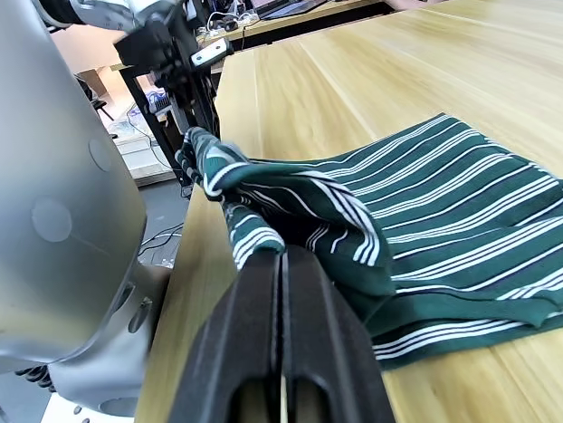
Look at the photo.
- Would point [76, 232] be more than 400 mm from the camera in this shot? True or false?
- false
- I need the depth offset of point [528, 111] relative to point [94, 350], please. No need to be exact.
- about 109 mm
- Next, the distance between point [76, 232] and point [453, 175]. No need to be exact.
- about 273 mm
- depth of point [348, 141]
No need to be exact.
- about 344 mm
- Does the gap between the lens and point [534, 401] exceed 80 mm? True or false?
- true
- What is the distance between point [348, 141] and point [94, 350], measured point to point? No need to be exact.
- about 323 mm
